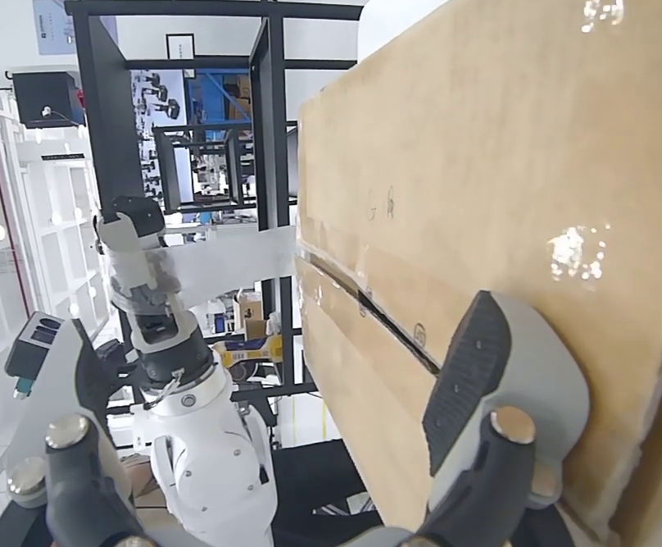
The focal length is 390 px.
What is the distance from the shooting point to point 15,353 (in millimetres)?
264

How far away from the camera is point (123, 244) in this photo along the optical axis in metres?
0.233

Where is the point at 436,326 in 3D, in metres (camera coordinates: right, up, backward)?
(0.039, -0.022, -0.154)

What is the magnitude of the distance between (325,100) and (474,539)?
24.9cm

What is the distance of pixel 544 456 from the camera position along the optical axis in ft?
0.265

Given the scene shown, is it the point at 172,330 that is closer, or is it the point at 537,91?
the point at 537,91

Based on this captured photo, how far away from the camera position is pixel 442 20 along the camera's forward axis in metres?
0.134

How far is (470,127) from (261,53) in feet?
3.083

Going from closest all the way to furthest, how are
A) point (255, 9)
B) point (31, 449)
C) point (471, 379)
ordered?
point (31, 449)
point (471, 379)
point (255, 9)

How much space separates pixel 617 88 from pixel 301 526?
0.962 m

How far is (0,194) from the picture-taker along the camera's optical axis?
4338mm

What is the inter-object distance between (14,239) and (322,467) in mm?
5357

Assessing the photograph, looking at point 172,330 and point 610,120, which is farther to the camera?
point 172,330

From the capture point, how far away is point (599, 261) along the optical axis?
0.294 feet

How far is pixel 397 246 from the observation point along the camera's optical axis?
0.585 feet

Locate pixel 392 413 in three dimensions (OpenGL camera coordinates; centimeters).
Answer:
(2.9, -7.2, -20.0)

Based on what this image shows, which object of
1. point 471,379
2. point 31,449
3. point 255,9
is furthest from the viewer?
point 255,9

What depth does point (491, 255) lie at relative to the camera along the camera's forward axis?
123 mm

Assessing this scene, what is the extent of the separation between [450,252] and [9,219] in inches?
230.80

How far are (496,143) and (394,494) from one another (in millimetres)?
172

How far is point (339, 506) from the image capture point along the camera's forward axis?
0.927 m

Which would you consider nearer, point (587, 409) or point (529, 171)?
point (587, 409)

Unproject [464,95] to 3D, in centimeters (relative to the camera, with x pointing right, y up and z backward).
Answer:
(4.2, 5.6, -12.8)
